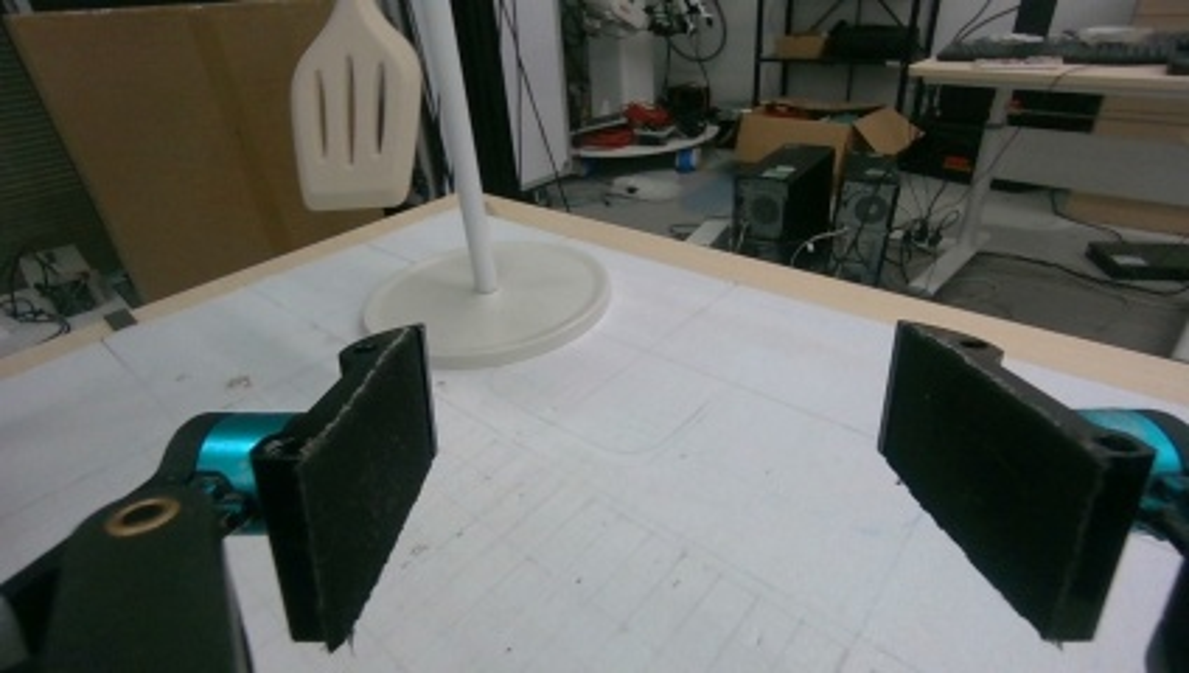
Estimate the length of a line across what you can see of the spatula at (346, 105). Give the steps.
Physical size ≈ 6.6 cm
Edges: (293, 105), (419, 105)
Size in the image = 419 - 293 = 126 px
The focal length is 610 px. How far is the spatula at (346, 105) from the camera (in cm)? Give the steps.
Depth = focal length × physical size / size in the image = 610 × 6.6 / 126 = 32.0 cm
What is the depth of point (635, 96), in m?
3.38
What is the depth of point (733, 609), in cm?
26.1
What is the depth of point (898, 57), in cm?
267.1
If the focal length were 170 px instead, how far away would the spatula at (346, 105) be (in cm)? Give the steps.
Depth = focal length × physical size / size in the image = 170 × 6.6 / 126 = 8.9 cm
